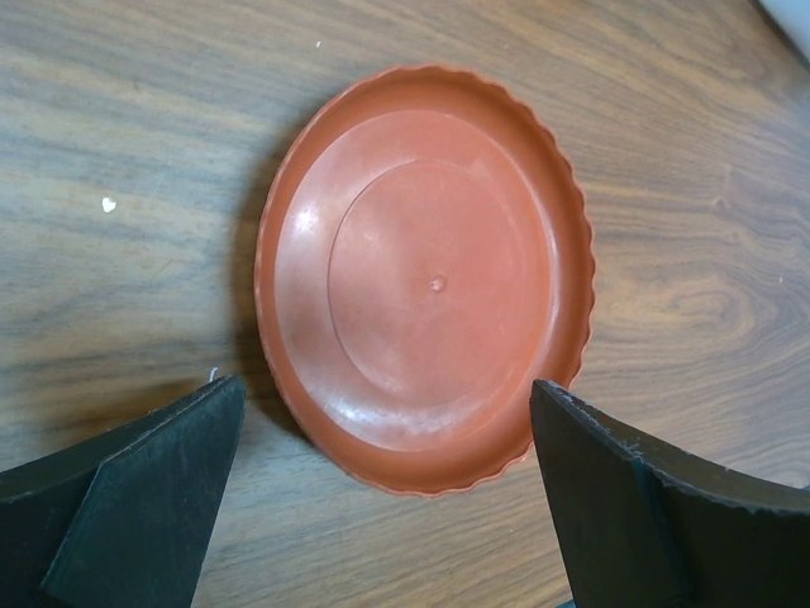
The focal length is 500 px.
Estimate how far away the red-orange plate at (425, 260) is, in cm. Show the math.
True span ≈ 17.0 cm
Edges: (423, 66), (423, 494)
Span in pixels = 494 - 66 = 428 px
Depth = focal length * true span / span in pixels = 500 * 17.0 / 428 = 19.9 cm
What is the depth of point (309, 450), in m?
0.188
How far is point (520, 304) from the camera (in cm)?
24.8
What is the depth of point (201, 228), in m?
0.162
